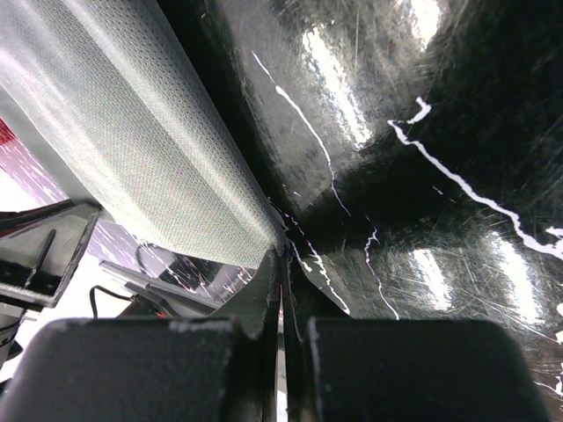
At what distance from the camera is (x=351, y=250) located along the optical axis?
0.12 metres

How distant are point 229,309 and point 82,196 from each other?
0.24m

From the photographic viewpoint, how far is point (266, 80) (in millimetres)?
91

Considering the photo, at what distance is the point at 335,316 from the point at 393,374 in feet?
0.17

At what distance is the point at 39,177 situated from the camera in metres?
0.44

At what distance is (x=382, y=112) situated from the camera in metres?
0.08

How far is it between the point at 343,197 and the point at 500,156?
0.04m

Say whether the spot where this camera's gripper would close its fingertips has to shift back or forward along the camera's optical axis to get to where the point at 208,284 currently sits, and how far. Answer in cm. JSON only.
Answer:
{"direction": "forward", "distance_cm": 13.1}

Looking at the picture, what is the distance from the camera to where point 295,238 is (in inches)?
5.51

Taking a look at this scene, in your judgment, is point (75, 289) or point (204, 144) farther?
point (75, 289)

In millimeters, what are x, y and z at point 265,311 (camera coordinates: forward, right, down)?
(83, -5, 23)

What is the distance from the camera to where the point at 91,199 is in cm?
27.4

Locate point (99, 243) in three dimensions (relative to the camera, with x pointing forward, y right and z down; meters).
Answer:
(0.519, -0.281, 0.043)

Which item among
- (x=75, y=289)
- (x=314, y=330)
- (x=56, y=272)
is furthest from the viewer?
(x=75, y=289)

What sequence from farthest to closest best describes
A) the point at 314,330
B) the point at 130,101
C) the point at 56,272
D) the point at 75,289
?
the point at 75,289
the point at 56,272
the point at 130,101
the point at 314,330

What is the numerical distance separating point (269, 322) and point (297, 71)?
0.06 metres

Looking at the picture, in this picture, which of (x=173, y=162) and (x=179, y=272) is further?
(x=179, y=272)

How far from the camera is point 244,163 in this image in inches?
4.67

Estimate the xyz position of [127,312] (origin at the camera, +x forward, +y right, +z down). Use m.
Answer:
(0.537, -0.246, 0.153)

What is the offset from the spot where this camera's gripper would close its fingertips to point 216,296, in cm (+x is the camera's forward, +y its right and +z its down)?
(14.8, -5.7, 5.1)

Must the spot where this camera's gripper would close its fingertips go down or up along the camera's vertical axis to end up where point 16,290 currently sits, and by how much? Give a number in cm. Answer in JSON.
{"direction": "down", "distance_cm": 3.8}

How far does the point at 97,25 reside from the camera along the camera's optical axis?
0.318 feet

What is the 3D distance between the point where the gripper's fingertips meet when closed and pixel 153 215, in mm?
70

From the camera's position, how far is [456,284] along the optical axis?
9.9cm

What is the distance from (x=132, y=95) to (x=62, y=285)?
0.706ft

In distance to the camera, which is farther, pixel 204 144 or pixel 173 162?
pixel 173 162

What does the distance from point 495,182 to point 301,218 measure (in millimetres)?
68
